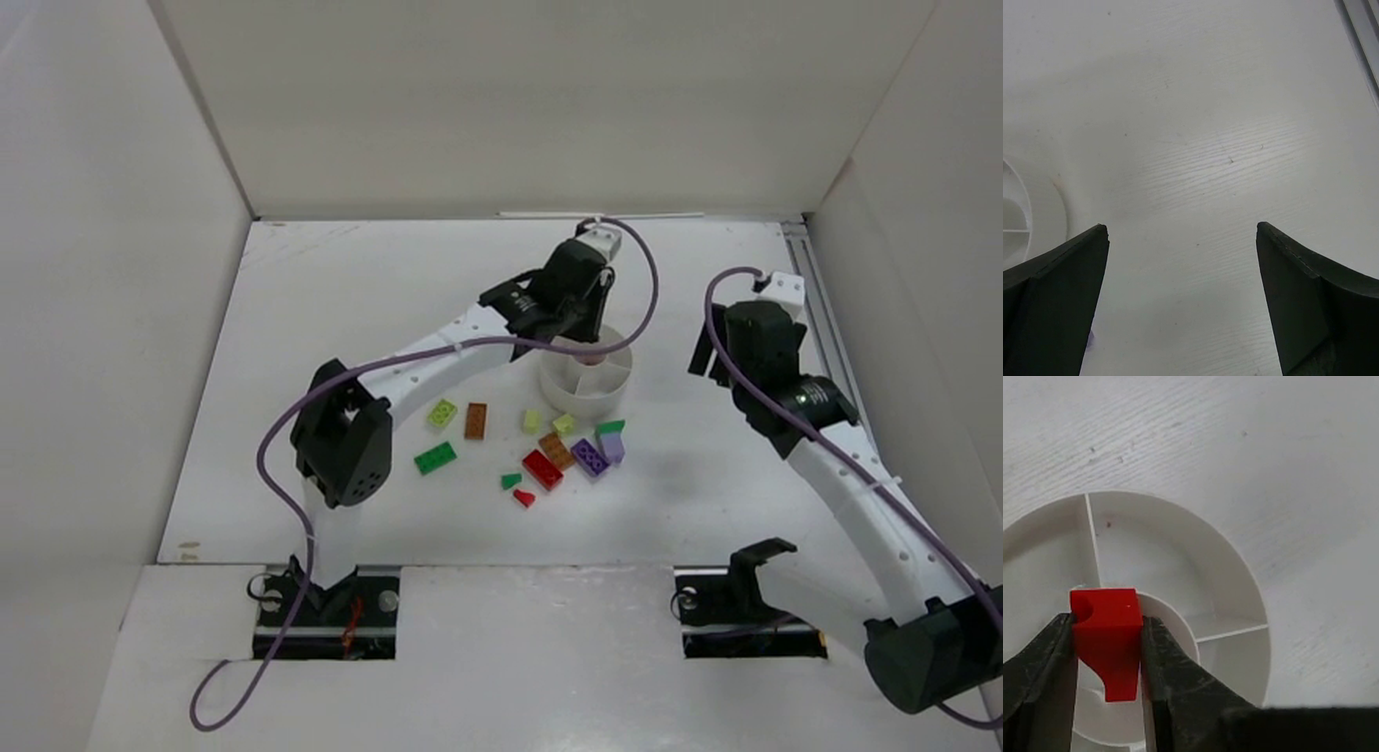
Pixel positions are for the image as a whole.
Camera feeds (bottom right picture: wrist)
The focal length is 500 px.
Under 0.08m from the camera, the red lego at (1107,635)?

No

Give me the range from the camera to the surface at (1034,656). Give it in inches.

About 4in

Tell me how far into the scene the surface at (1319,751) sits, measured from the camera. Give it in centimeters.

About 3cm

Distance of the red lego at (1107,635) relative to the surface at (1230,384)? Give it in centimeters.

About 24cm

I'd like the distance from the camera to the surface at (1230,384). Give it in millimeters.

About 333mm

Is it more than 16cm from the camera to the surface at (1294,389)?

Yes

